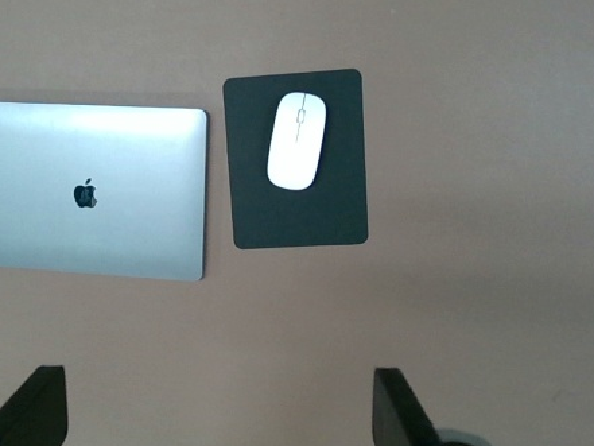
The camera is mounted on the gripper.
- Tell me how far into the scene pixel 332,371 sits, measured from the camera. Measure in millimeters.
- Roughly 677 mm.
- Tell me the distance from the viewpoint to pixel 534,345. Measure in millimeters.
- Roughly 668 mm.
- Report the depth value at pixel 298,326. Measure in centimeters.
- Roughly 66.6 cm.
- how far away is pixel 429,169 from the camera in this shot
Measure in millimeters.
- Roughly 630 mm.
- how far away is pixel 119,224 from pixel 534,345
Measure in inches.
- Roughly 20.9 in.
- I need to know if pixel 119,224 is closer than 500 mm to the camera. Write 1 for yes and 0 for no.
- 0
